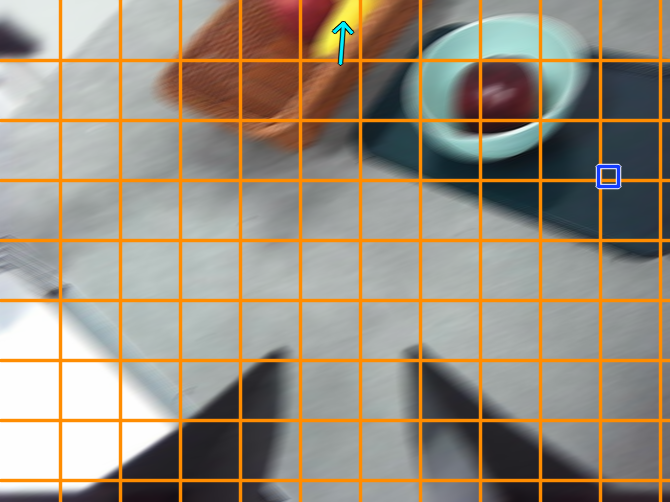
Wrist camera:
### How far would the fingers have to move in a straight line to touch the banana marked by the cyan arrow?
40 centimetres

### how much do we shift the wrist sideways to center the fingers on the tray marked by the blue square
right 19 centimetres

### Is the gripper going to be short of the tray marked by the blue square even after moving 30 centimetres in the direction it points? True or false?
false

